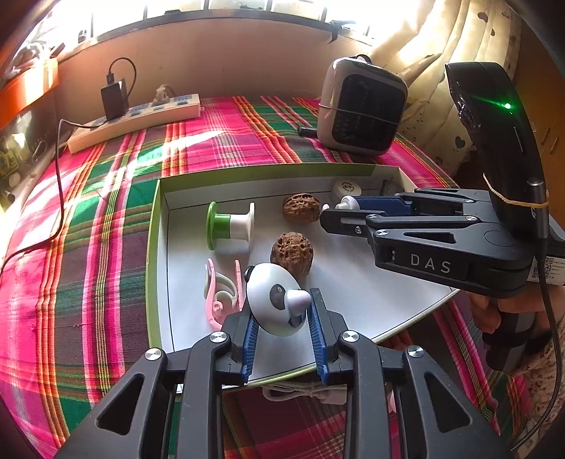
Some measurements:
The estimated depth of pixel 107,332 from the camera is 10.1 centimetres.
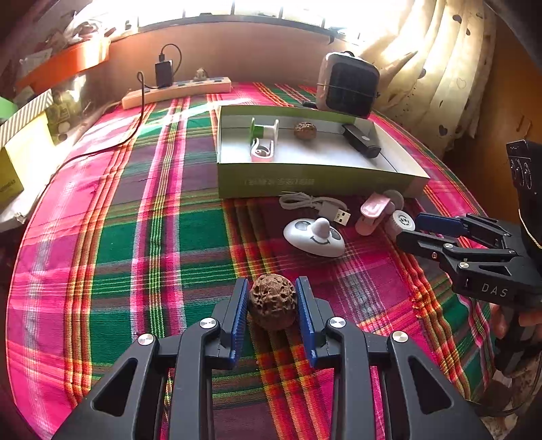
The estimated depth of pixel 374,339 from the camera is 6.8 centimetres.
